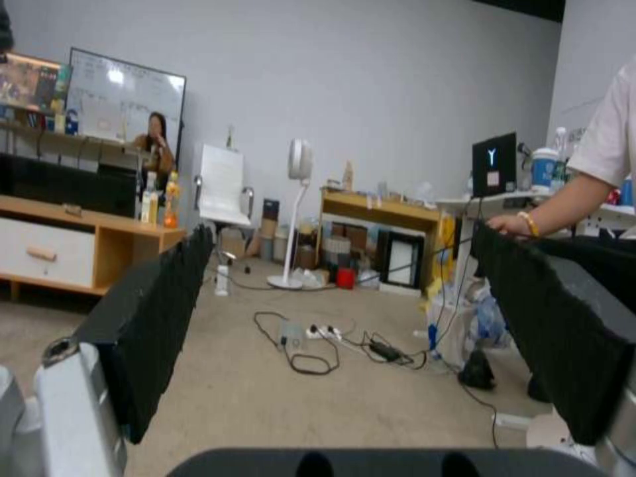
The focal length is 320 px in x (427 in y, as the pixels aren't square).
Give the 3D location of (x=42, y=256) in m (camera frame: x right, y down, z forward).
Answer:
(-1.225, 0.059, 1.408)

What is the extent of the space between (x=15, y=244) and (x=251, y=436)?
1272 mm

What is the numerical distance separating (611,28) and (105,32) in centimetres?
565.8

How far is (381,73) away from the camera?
4.500 m

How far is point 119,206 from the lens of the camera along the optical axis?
167.0cm

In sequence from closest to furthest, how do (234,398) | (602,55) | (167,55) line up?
1. (234,398)
2. (602,55)
3. (167,55)

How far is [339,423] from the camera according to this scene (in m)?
1.157

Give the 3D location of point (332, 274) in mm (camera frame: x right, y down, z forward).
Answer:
(132, 296, 3527)

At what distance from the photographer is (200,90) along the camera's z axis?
4.364m

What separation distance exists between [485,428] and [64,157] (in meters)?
3.497

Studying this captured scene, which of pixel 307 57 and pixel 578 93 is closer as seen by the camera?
pixel 578 93

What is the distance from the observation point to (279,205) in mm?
4077

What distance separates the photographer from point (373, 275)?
3.523 metres

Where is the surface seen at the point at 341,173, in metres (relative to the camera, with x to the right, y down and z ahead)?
(0.298, -0.674, 4.507)

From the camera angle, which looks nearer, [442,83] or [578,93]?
[578,93]

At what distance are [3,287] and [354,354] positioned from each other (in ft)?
6.202

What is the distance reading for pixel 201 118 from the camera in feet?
14.405

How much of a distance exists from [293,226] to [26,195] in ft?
5.730

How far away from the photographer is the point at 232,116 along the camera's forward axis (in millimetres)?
4408

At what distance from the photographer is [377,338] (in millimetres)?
2073

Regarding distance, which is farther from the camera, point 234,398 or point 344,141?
point 344,141

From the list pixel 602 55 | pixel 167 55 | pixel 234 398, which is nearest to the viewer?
pixel 234 398

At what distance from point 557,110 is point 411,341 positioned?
2.968 metres
